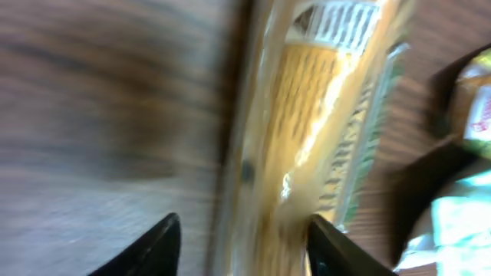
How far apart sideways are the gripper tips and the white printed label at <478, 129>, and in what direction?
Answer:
Approximately 0.130 m right.
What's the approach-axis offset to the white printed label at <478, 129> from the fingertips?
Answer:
0.055 m from the fingertips.
